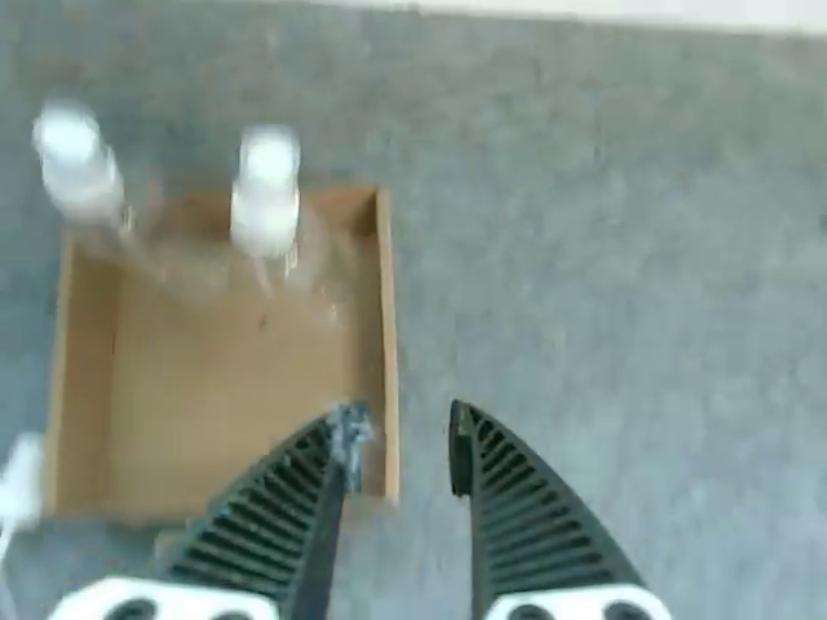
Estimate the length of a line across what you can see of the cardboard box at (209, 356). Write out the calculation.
True size ≈ 15.8 cm
Edges: (53, 368), (396, 343)
Size in pixels = √((396 − 53)² + (368 − 343)²) = 344 px
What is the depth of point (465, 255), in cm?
32.6
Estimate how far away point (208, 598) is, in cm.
7.6
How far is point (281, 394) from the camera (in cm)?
30.5
